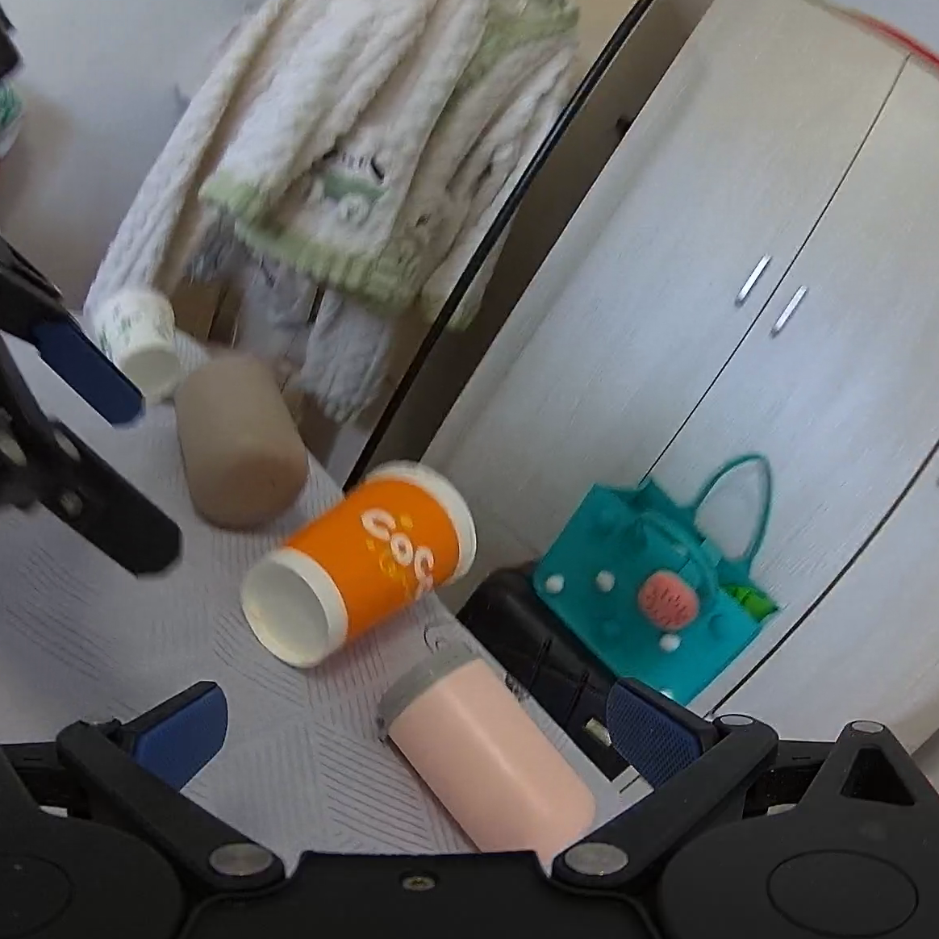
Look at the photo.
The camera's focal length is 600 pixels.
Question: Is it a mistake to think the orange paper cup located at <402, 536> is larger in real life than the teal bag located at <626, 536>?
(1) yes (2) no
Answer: (1)

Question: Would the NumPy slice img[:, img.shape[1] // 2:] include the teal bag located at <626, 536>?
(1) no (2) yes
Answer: (2)

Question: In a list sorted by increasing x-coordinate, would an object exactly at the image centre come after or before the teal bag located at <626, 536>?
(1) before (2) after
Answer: (1)

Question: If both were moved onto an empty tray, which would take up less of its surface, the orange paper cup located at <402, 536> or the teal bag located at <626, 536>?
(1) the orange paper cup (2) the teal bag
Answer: (1)

